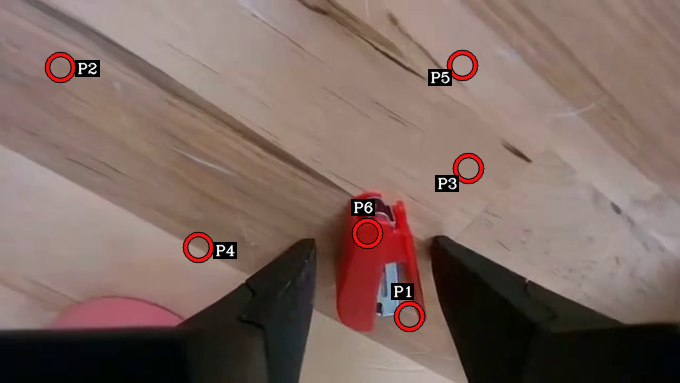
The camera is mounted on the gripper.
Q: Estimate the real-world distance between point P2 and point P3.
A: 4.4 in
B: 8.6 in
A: A: 4.4 in
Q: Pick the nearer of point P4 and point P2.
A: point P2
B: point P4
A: A: point P2
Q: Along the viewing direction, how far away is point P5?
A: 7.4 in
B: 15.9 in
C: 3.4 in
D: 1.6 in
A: C: 3.4 in
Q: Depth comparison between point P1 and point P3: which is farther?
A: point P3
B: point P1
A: B: point P1
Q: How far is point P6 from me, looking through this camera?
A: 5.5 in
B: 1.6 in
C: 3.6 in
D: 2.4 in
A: C: 3.6 in
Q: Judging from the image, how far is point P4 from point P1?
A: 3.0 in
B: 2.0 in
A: A: 3.0 in
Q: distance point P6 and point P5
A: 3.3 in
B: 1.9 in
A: B: 1.9 in
